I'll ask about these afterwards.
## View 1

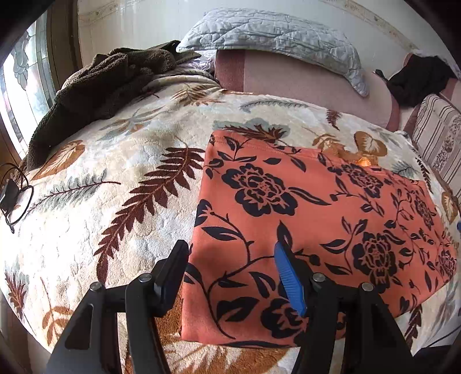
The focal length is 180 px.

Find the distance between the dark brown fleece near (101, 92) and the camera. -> 30.7cm
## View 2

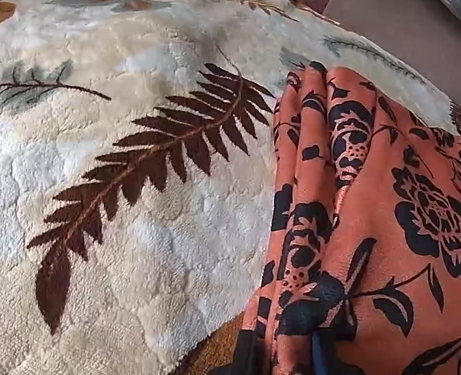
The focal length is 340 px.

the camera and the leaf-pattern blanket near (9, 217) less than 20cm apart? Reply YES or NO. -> YES
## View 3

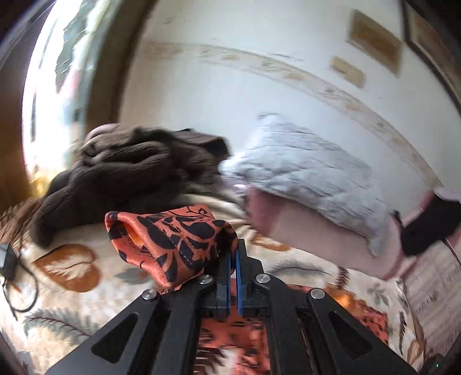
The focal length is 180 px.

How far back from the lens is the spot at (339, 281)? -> 44.0cm
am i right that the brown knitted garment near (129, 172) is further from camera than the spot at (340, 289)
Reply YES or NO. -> NO
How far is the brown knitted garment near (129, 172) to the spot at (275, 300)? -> 37.2cm
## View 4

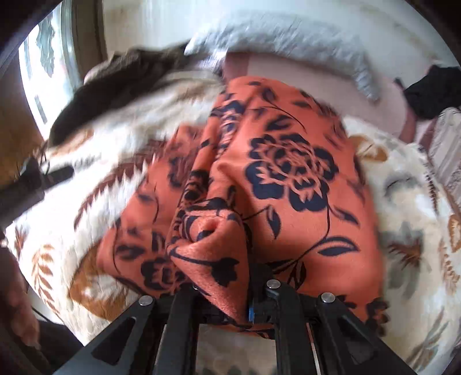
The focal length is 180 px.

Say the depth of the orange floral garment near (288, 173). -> 11.8cm
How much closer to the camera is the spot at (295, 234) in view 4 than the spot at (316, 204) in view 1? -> 7.2cm
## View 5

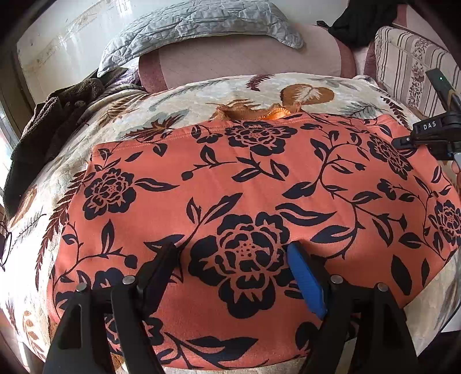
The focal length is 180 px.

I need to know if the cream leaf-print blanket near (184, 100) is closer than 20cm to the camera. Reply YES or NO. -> NO
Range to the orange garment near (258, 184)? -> 14.0cm
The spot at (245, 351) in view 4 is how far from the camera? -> 11.7cm
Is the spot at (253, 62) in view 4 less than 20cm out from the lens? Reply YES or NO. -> NO
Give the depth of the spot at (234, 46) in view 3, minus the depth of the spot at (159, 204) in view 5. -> 45.6cm
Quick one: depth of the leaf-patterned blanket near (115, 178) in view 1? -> 19.8cm
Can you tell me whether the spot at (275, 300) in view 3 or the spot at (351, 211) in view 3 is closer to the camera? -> the spot at (275, 300) in view 3
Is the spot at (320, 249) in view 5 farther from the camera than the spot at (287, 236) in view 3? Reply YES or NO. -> NO
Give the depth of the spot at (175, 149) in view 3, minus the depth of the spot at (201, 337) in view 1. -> 38.8cm
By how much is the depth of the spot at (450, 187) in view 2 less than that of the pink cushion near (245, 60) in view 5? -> 23.6cm
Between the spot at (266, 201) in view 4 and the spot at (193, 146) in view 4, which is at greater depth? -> the spot at (193, 146) in view 4
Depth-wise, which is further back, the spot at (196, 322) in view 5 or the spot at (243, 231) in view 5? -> the spot at (243, 231) in view 5
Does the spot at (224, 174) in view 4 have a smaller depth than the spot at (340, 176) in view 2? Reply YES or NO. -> YES
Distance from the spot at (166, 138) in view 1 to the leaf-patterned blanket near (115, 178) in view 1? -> 10.3cm
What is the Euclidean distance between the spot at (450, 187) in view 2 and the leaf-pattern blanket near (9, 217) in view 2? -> 25.2cm
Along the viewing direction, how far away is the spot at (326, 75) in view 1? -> 41.9cm
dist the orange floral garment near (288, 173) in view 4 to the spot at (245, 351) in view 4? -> 15.6cm
